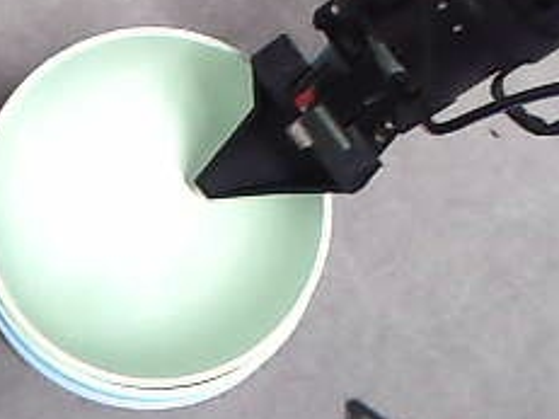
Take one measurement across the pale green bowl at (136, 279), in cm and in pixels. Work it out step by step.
True size ≈ 13.6 cm
Edge pixels: (51, 61), (233, 370)
Size in the image = sqrt((233 - 51)^2 + (370 - 61)^2) = 359 px
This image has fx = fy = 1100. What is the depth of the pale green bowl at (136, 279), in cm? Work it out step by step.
Depth = focal length * true size / size in the image = 1100 * 13.6 / 359 = 41.7 cm
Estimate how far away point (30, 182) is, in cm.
42.9
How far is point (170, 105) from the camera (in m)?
0.445
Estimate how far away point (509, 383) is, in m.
0.518
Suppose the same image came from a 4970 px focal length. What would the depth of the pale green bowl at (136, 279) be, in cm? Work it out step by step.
Depth = focal length * true size / size in the image = 4970 * 13.6 / 359 = 188.3 cm
